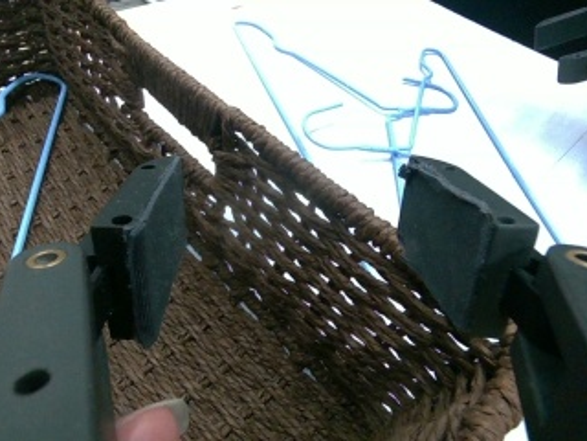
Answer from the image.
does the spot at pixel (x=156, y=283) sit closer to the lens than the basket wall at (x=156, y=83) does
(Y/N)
Y

